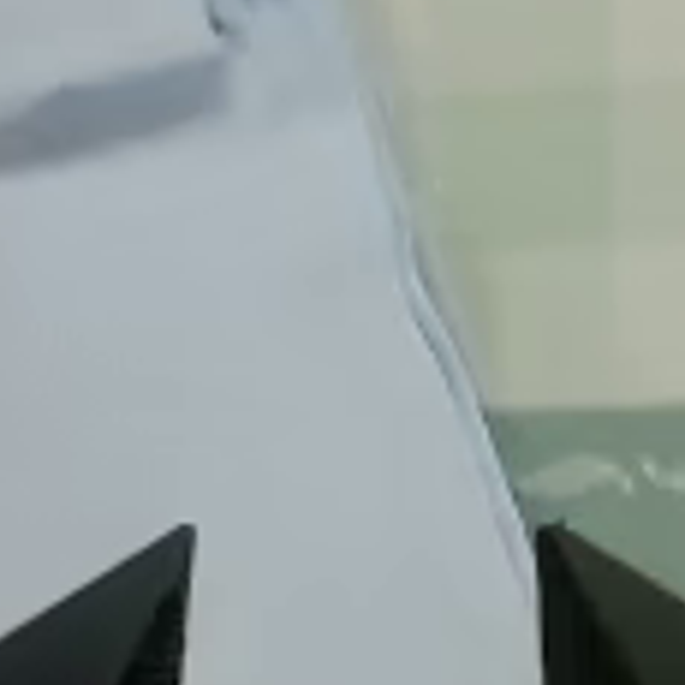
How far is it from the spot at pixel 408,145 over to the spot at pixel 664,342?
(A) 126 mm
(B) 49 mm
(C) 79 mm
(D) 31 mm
C
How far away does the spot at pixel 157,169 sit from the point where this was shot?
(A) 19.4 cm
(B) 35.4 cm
B
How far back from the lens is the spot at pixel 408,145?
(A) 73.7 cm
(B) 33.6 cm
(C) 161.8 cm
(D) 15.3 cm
B
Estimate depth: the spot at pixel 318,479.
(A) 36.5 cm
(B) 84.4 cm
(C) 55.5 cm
A
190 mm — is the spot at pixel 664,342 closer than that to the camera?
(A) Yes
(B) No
B
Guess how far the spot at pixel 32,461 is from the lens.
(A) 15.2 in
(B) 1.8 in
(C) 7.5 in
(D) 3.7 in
A
